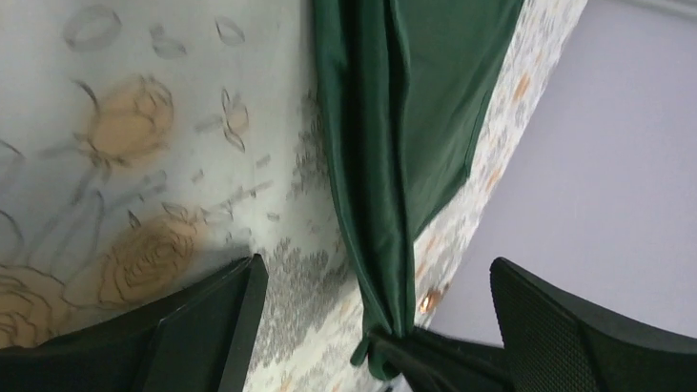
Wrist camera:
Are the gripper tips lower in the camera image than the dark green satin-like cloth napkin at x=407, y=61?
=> yes
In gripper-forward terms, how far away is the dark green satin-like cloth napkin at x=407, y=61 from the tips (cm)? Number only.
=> 6.6
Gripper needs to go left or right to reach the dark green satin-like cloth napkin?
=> right
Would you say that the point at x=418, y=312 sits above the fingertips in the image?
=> no
